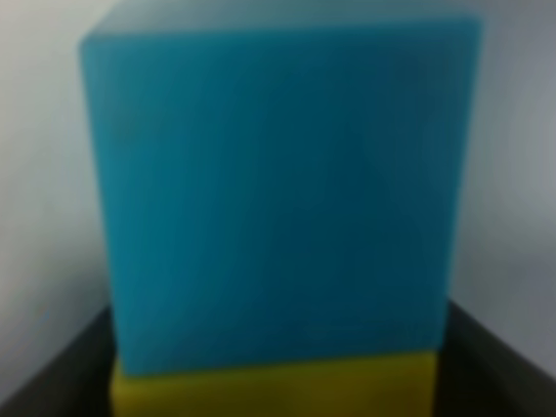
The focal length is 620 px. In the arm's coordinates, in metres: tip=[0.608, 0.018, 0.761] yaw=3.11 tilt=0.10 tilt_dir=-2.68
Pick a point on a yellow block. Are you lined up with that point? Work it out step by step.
Yellow block: at (272, 387)
Where the gripper would land: (260, 327)
Gap right in the image ≈ -0.002 m
Gap up in the image ≈ 0.006 m (measured in the arm's xy plane; from this camera angle, the point appears below the landing spot)
Image right, in the arm's axes = (cos(yaw), sin(yaw)) = (cos(3.11), sin(3.11)) = (-1.000, 0.032)
Image up, in the arm's axes = (-sin(yaw), cos(yaw)) = (-0.032, -1.000)
Move = gap right × image right + gap up × image up = -0.002 × (-1.000, 0.032) + 0.006 × (-0.032, -1.000) = (0.002, -0.006) m
Goal = tip + move = (0.608, 0.018) + (0.002, -0.006) = (0.610, 0.012) m
Length of the move = √(0.002² + (-0.006)²) = 0.006 m
Lined up (within 0.02 m)? 0.006 < 0.02, so yes
